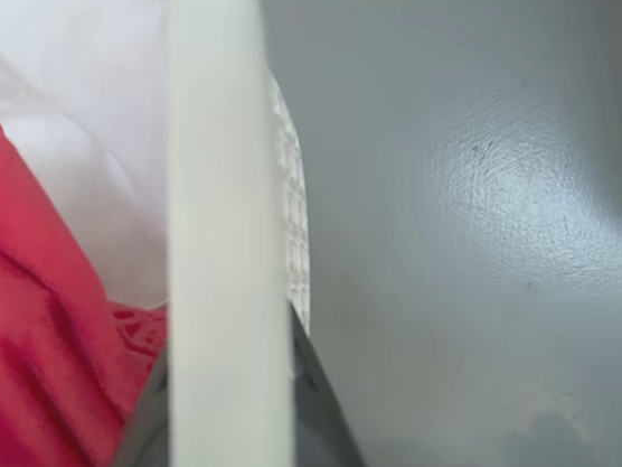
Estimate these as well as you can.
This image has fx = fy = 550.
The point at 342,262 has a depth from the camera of 33.0 cm.
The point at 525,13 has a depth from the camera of 31.5 cm.
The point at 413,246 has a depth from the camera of 32.5 cm.
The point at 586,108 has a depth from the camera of 30.7 cm.
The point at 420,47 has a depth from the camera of 32.4 cm.
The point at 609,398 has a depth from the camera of 29.7 cm.
